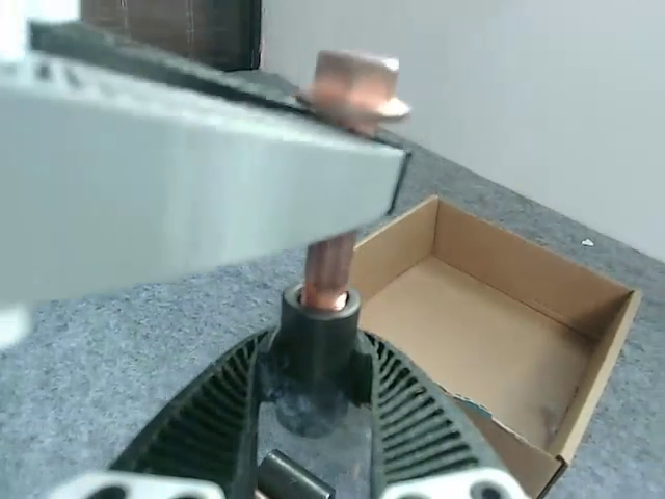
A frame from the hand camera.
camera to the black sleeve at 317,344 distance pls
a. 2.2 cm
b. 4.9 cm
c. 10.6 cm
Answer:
c
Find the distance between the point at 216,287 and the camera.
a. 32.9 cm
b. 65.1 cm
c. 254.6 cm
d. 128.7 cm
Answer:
a
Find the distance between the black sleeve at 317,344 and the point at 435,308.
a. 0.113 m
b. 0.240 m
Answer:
b
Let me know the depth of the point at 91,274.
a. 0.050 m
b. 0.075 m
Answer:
a
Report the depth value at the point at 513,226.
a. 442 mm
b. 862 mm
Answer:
a
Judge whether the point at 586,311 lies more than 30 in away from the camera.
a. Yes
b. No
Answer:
b
